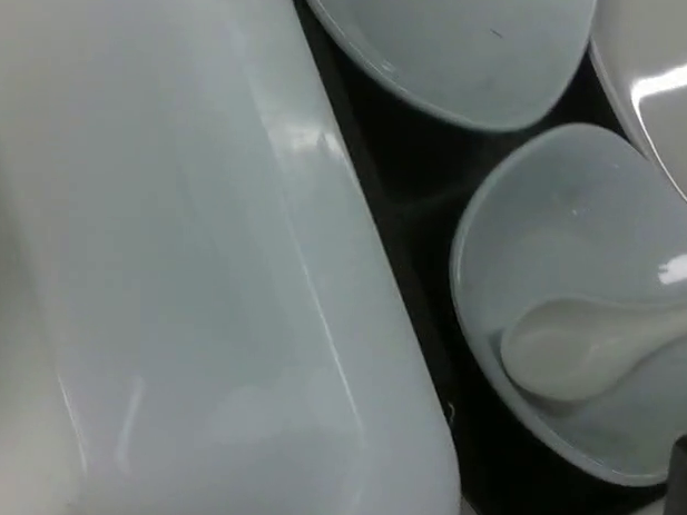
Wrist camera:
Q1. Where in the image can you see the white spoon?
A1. column 587, row 349

